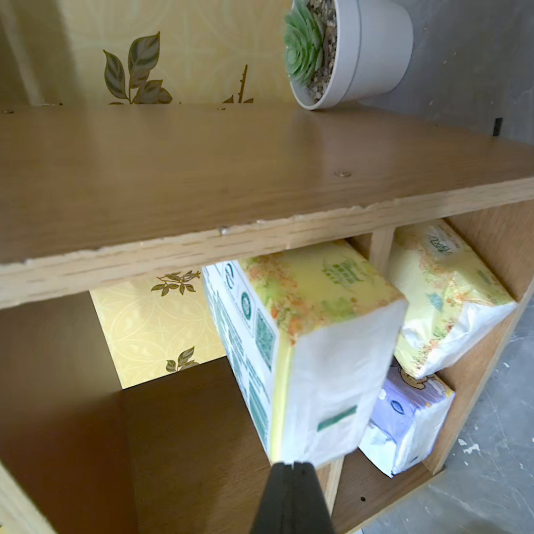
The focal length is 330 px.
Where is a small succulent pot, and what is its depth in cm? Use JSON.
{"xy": [371, 51], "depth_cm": 27.2}
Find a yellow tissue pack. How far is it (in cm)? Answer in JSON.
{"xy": [307, 310], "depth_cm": 10.4}
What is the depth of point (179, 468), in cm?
35.4
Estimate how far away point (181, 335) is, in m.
0.721
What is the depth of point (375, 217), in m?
0.126
